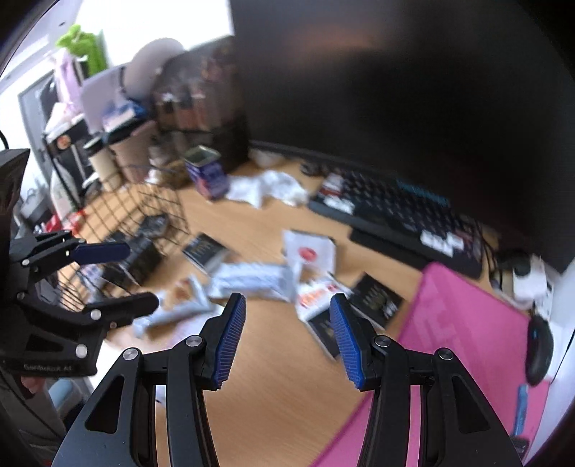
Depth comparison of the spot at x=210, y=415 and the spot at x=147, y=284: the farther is the spot at x=147, y=284.
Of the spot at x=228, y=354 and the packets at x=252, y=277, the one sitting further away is the packets at x=252, y=277.
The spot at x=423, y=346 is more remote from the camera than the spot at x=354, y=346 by 4.9 in.
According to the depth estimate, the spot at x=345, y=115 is 8.8 in from the camera.
